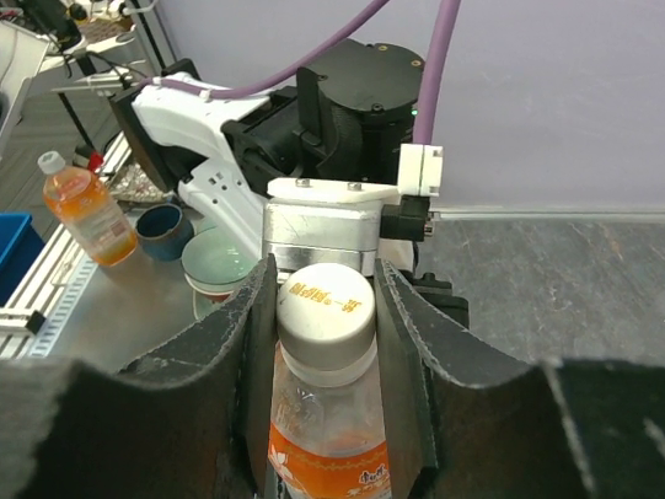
> If the picture were mirrored vertically, on which side of the white cap seen at (327, 299) would the tiny bottle seen at (79, 198) show up, left or right?
Left
> If the photo is flipped horizontally, on which side of the white cap seen at (327, 299) would the tiny bottle seen at (79, 198) appear: left or right?
Right
